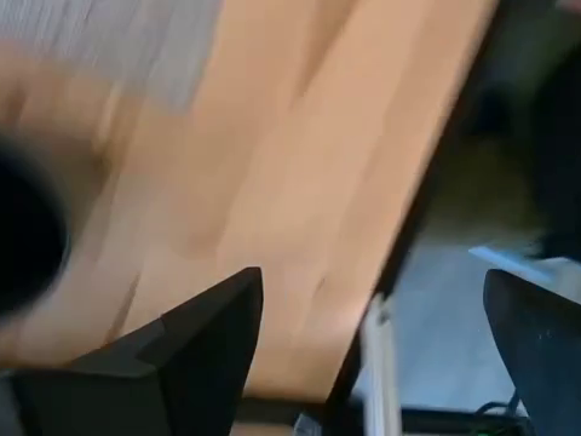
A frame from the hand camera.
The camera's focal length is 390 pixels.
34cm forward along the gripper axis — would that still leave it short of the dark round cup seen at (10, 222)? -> No
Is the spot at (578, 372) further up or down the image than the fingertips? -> Down
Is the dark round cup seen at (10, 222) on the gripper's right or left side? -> Left
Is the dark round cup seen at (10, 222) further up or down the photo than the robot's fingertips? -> Up
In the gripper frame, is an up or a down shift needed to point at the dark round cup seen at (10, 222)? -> Down
